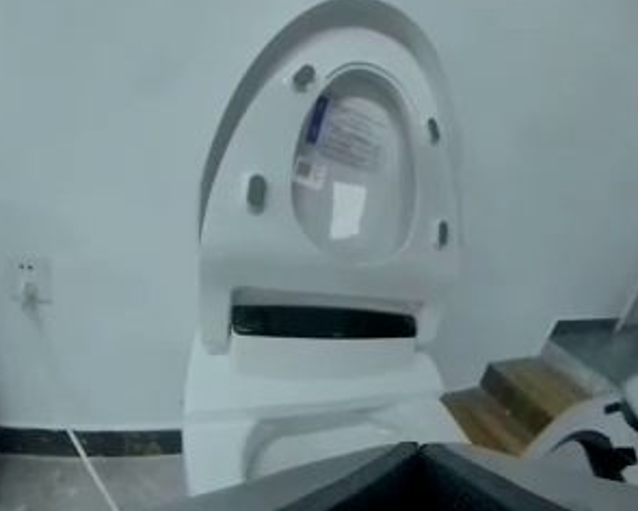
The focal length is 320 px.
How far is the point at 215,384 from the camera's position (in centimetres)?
42.2

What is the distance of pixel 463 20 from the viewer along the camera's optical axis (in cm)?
58.6

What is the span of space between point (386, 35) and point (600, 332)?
1787 mm

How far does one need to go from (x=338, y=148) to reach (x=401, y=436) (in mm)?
505

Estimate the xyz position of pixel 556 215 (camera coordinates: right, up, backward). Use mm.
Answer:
(768, 149, -884)

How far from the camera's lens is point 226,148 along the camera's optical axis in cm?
41.0

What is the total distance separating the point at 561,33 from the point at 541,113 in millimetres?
247

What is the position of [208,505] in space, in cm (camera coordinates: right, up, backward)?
(-3.1, -6.0, -6.9)

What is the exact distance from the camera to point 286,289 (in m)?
0.448

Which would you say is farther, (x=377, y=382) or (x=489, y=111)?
(x=489, y=111)

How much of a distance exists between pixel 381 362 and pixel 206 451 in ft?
0.938

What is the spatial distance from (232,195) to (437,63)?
42.9cm

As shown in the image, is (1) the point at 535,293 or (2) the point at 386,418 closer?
(2) the point at 386,418

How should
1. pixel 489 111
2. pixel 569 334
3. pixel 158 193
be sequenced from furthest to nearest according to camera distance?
pixel 569 334 → pixel 489 111 → pixel 158 193

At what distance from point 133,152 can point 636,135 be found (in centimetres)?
163.7

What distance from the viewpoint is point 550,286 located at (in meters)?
1.007

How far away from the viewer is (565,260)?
0.986 metres

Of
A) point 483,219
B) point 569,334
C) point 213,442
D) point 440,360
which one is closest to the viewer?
point 213,442

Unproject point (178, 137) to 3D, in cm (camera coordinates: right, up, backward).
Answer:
(-24.0, 19.6, -54.4)

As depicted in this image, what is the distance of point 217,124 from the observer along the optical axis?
40.0cm

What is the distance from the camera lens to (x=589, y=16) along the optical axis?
0.649m

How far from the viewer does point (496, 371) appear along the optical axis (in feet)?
3.335

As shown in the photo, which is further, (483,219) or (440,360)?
(440,360)
